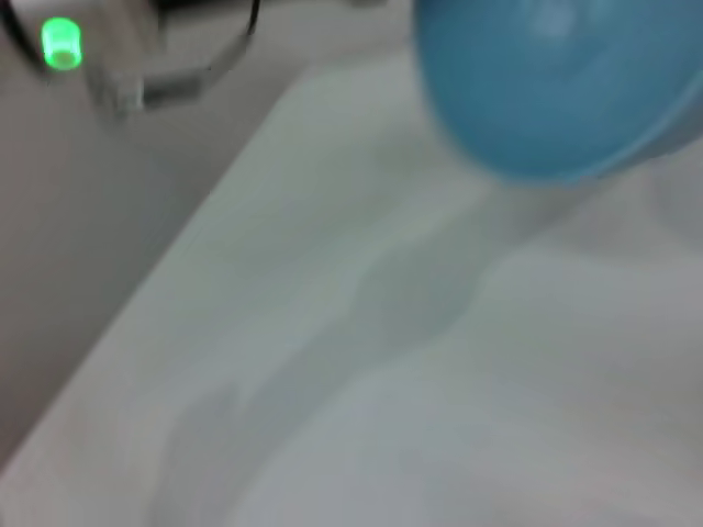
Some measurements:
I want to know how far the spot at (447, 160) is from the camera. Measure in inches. 18 inches
